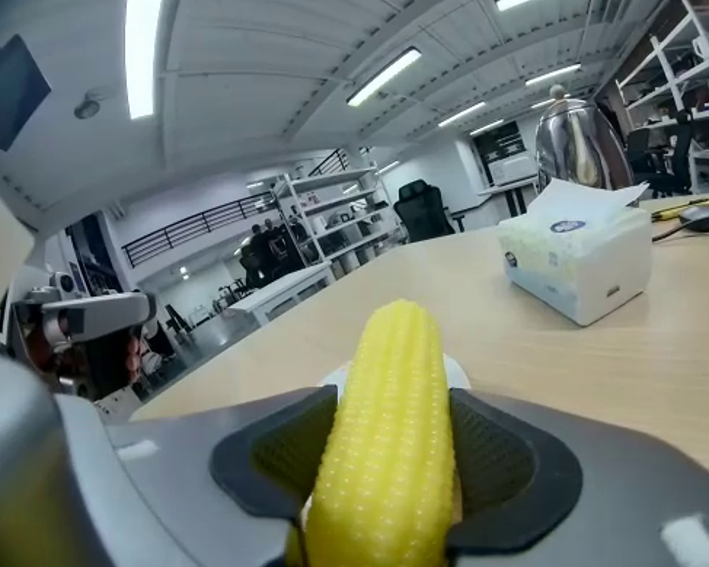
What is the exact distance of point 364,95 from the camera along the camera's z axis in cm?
243.3

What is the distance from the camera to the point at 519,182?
1580 millimetres

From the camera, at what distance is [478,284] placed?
11.53 inches

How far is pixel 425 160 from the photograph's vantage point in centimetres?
520.6

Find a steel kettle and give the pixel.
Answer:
[580,146]

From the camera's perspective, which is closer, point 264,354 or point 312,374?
point 312,374

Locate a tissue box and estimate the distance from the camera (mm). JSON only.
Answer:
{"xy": [577, 265], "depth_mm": 110}

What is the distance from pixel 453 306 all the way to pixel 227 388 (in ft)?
1.281

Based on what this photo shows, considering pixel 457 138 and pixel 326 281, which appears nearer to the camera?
pixel 326 281

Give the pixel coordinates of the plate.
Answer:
(329, 381)

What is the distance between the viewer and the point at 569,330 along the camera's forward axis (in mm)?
132

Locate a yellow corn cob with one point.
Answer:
(383, 463)

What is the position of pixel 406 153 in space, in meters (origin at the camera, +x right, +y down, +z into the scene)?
(1.358, -3.642, 5.449)

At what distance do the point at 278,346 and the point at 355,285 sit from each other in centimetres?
25.5

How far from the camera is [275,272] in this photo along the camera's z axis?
4030mm

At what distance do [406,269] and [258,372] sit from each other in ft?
1.276

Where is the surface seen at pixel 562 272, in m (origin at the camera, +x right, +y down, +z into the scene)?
(0.167, -0.009, 0.130)

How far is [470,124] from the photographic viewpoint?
15.257 ft

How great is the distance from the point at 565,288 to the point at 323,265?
1384 mm

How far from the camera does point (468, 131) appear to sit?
479.6 centimetres

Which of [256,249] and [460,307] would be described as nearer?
[460,307]
